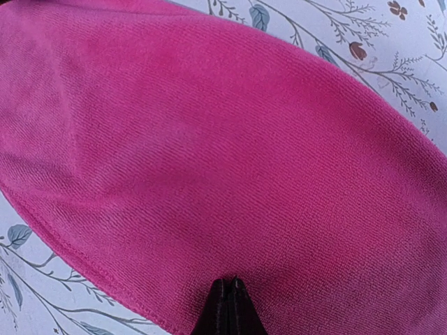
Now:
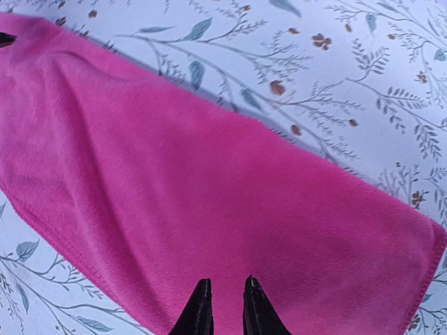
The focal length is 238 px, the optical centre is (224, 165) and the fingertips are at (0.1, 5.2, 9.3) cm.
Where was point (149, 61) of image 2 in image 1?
[199, 5]
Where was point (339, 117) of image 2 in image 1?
[420, 97]
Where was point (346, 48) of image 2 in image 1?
[422, 22]
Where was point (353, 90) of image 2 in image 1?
[432, 69]
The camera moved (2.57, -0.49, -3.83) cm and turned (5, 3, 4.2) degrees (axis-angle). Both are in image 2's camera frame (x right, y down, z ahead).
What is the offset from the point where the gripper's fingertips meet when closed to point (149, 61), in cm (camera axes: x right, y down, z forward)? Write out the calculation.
Match in image 1: (199, 5)
Lens distortion: too large to triangulate
Depth by eye: about 15.2 cm
Right of the camera: about -5.3 cm
Down from the camera: about -7.4 cm
From the fingertips = (right, down, depth) - fingertips = (-5.3, -7.4, 15.2) - (0.1, 5.2, 9.3) = (-5.4, -12.6, 5.9) cm
Between the fingers? no
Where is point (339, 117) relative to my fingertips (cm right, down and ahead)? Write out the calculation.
Match in image 1: (420, 97)
Lens distortion: too large to triangulate
Depth by eye: about 14.7 cm
Right of the camera: about 7.8 cm
Down from the camera: about -3.3 cm
From the fingertips = (right, down, depth) - fingertips = (7.8, -3.3, 14.7) - (0.1, 5.2, 9.3) = (7.7, -8.5, 5.4) cm
Between the fingers? no
